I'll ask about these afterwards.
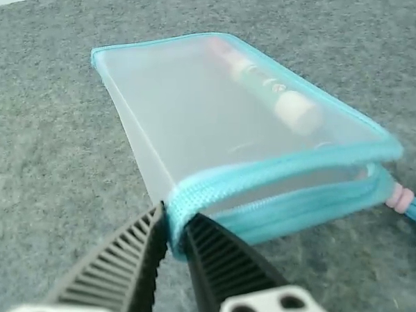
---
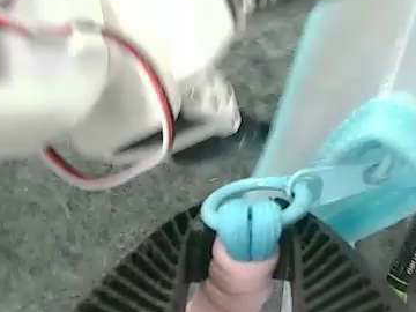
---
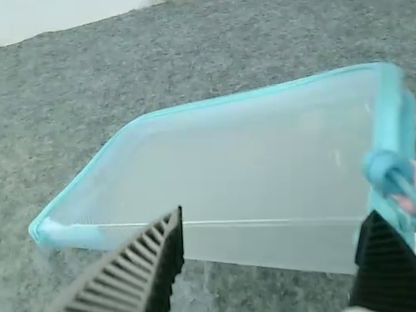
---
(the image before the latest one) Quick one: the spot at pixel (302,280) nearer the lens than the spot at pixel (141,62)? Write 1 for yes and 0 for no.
1
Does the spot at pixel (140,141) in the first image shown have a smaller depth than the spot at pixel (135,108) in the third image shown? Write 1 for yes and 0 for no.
1
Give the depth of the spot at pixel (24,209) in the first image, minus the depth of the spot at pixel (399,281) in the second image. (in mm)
-67
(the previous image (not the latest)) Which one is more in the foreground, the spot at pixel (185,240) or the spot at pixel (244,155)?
spot at pixel (185,240)
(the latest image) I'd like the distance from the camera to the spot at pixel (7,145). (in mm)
306
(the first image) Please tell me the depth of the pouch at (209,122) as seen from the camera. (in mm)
204
